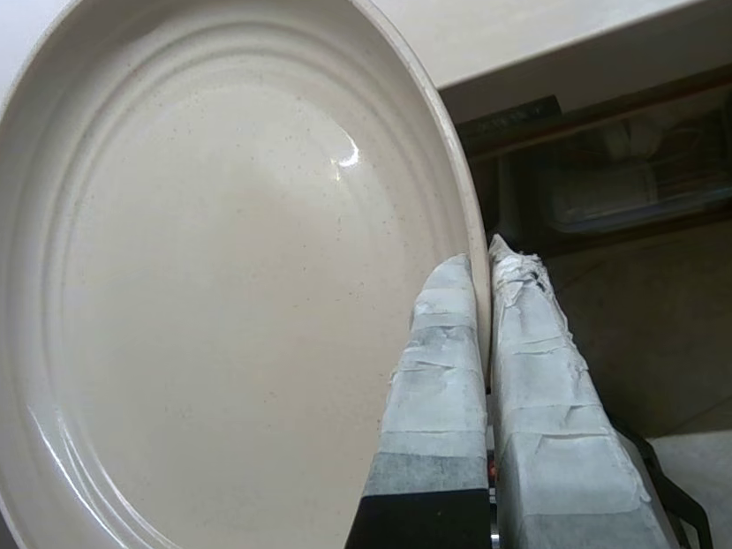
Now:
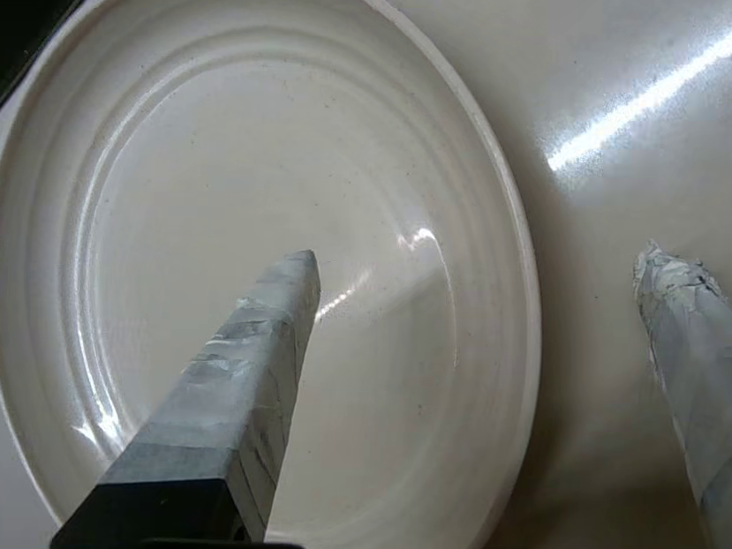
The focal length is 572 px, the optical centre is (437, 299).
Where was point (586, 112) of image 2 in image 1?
out of view
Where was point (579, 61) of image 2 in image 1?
out of view
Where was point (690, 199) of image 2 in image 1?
out of view
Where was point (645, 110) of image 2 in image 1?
out of view
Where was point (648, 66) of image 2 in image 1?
out of view
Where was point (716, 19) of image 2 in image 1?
out of view
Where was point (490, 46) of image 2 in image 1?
out of view
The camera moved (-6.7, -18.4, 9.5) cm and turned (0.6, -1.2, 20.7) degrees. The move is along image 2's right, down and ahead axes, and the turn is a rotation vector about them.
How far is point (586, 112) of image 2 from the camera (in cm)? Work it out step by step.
Match in image 1: out of view, so can't triangulate
Depth by eye ≈ 14.6 cm
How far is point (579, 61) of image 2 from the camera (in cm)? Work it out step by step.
Match in image 1: out of view, so can't triangulate
Depth by eye ≈ 14.6 cm
